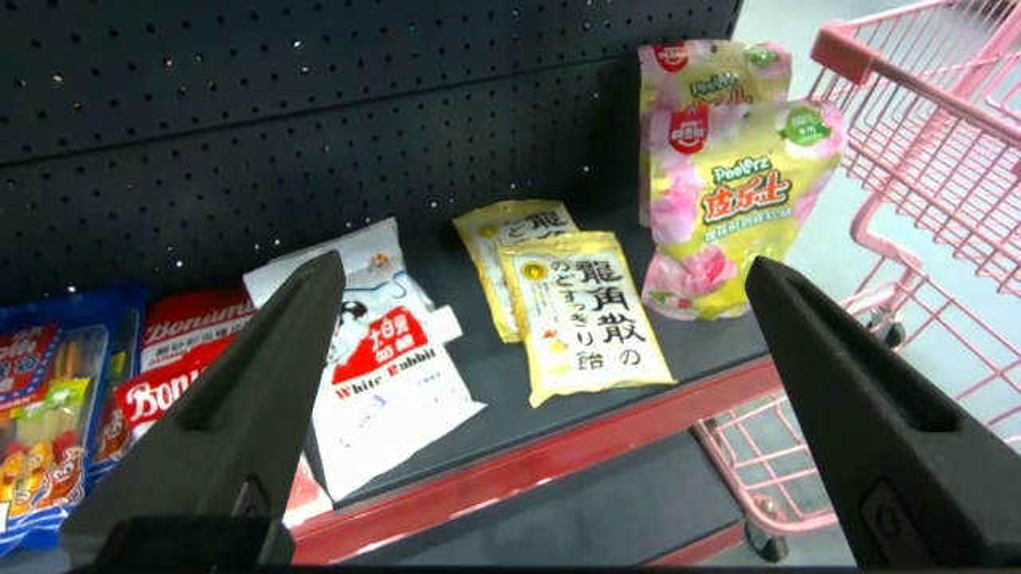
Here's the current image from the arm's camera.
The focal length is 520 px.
### How much is the width of the yellow bag at (591, 311)? [inches]
Around 4.7 inches across.

### How far does the white bag at (375, 359) lie from the point of view of this shot? [inches]
About 17.2 inches.

### How far off is the yellow bag at (591, 311) from whoever took this picture? [inches]
I'd say 19.4 inches.

### How far from the camera would you say the pink-green pouch is? [inches]
17.2 inches.

